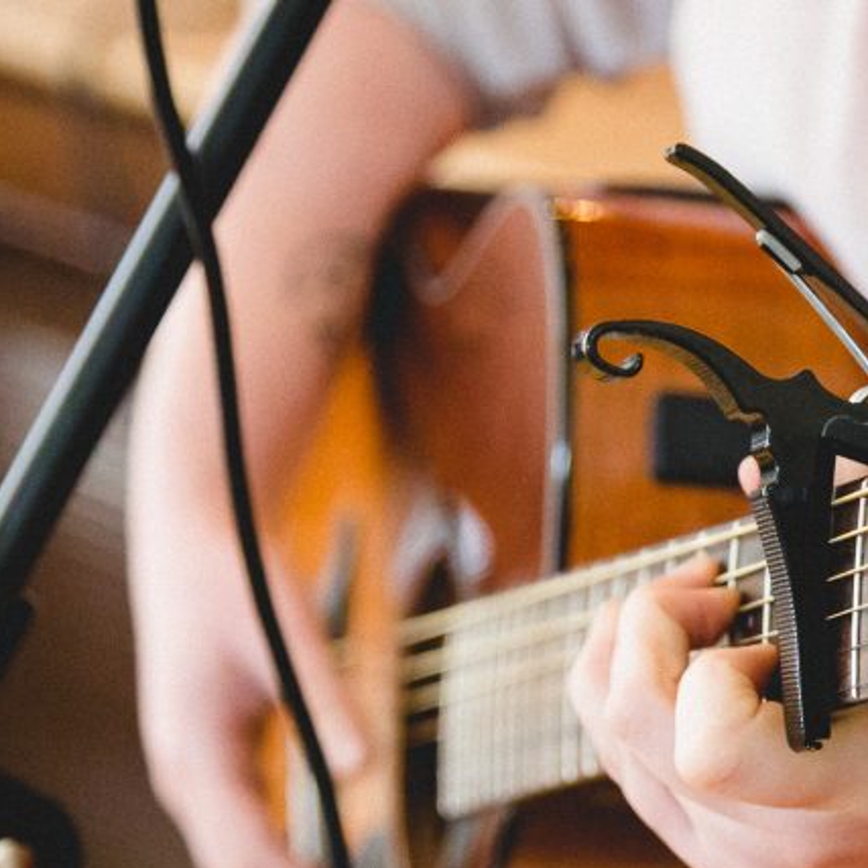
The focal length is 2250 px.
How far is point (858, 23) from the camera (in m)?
0.598
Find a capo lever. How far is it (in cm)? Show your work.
Position in the image: (797, 436)
Edges: (724, 169), (824, 740)
Span in pixels = √((824 - 724)² + (740 - 169)²) = 580 px
Actual span ≈ 11.2 cm
Distance = focal length · actual span / span in pixels = 2250 · 11.2 / 580 = 43.4 cm
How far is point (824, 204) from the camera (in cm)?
62.1
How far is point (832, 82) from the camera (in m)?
0.612
